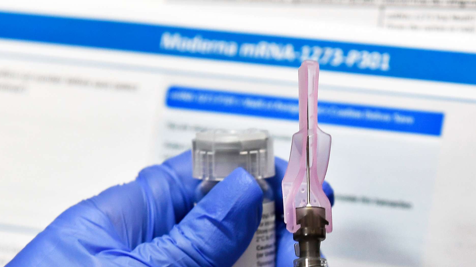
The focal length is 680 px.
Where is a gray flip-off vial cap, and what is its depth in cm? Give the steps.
Pixel: (232, 153)
Edge pixels: (192, 155), (274, 151)
Size in the image = √((274 - 192)² + (155 - 151)²) = 82 px
Physical size ≈ 2.2 cm
Distance = focal length × physical size / size in the image = 680 × 2.2 / 82 = 18.2 cm
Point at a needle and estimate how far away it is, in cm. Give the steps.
Pixel: (308, 159)
Edge pixels: (306, 99), (308, 205)
Size in the image = √((308 - 306)² + (205 - 99)²) = 106 px
Physical size ≈ 2.7 cm
Distance = focal length × physical size / size in the image = 680 × 2.7 / 106 = 17.3 cm
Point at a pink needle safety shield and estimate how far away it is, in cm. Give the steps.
Pixel: (300, 159)
Edge pixels: (298, 228), (310, 60)
Size in the image = √((310 - 298)² + (228 - 60)²) = 168 px
Physical size ≈ 4.3 cm
Distance = focal length × physical size / size in the image = 680 × 4.3 / 168 = 17.4 cm
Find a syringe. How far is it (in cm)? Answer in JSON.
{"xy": [309, 199], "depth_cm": 17.1}
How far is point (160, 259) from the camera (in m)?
0.185
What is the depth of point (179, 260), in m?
0.185
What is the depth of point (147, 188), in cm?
20.9
